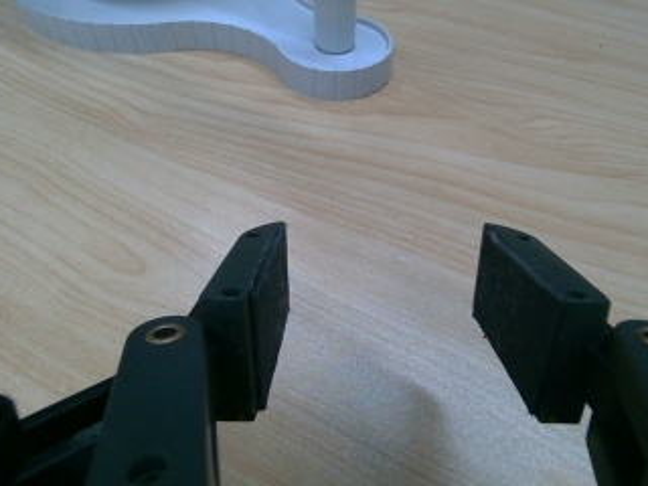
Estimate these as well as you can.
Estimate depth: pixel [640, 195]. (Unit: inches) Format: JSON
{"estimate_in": 6.8}
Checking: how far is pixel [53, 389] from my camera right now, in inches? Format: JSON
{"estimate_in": 4.8}
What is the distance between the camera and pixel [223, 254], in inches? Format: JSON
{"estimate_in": 6.0}
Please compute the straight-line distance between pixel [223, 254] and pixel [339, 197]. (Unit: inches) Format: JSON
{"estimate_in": 1.9}
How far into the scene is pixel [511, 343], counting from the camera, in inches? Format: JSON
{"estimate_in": 3.4}
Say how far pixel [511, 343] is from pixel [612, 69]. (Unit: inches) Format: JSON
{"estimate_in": 8.9}
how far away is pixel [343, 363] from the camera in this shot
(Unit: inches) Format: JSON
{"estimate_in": 5.0}
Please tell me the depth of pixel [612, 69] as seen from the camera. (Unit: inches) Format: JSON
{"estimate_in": 9.3}
